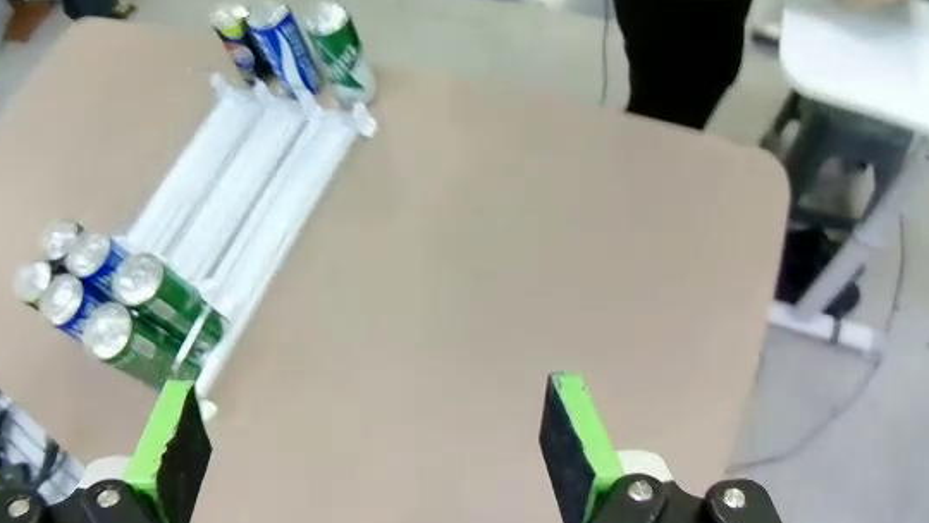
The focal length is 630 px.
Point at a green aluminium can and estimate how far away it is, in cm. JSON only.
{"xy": [331, 30], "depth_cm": 64.7}
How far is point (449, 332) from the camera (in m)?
0.57
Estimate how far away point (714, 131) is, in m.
1.60
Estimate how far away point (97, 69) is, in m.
0.96
